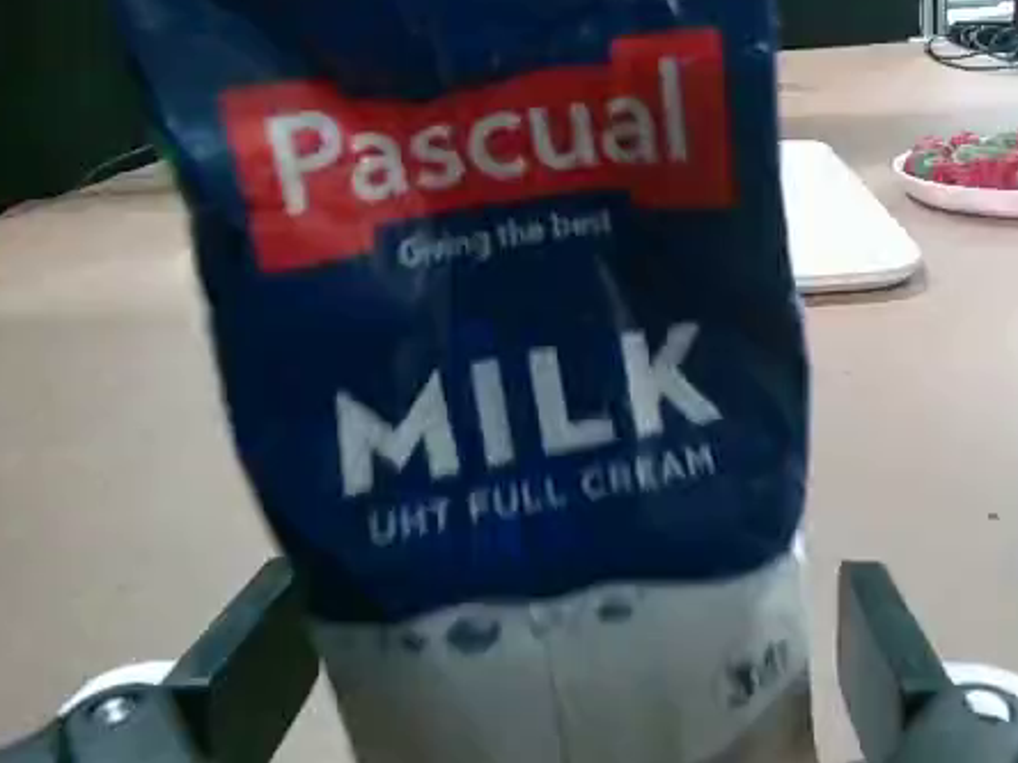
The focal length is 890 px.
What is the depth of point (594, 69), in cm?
9.5
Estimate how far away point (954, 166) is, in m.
0.63
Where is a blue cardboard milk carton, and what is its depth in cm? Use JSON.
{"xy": [494, 234], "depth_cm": 9.9}
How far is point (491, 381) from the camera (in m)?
0.10
